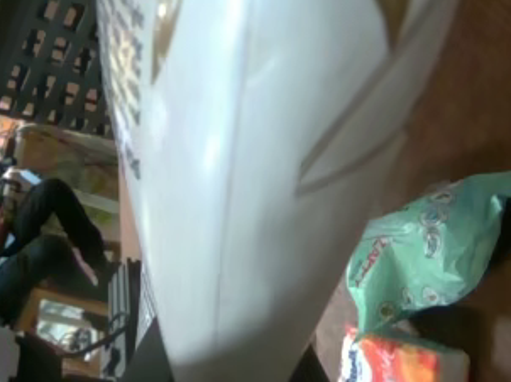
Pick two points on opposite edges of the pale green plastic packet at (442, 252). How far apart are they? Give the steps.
True size ≈ 5.4 cm
Opposite edges: (423, 196), (459, 298)
Apparent size = √((459 − 423)² + (298 − 196)²) = 108 px
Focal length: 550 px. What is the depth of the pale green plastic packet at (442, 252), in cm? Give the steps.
Distance = focal length × true size / apparent size = 550 × 5.4 / 108 = 27.5 cm
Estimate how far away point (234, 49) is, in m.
0.06
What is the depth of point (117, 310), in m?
0.71
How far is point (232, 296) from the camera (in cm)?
6.8
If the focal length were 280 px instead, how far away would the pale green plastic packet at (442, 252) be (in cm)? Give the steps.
Distance = focal length × true size / apparent size = 280 × 5.4 / 108 = 14.0 cm
